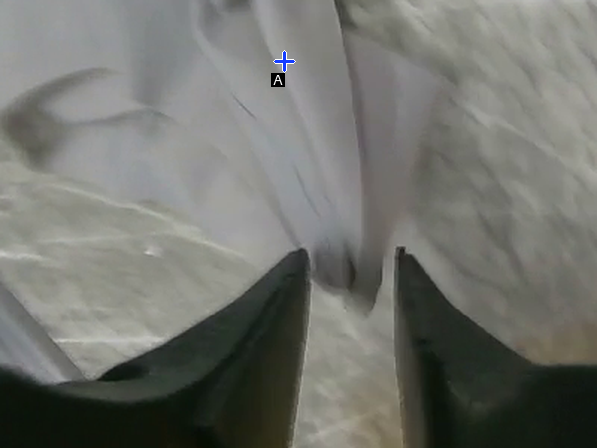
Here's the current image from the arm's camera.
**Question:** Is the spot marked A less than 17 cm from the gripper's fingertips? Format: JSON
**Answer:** {"answer": true}

